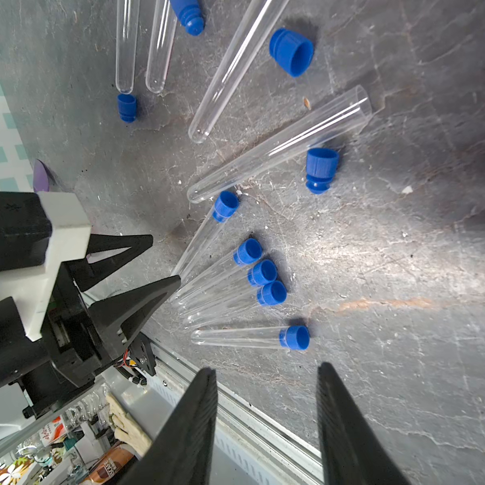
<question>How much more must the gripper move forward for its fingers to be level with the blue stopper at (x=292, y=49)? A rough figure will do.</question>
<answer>9 cm more.</answer>
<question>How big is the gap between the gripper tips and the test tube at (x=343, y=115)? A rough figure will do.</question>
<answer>My estimate: 12 cm.</answer>
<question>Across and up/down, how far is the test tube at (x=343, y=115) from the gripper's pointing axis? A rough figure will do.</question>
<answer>Shift 4 cm right and 8 cm up.</answer>
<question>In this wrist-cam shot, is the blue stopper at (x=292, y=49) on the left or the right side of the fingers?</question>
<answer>It's right for the blue stopper at (x=292, y=49).</answer>
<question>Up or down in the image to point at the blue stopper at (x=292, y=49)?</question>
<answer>The answer is up.</answer>
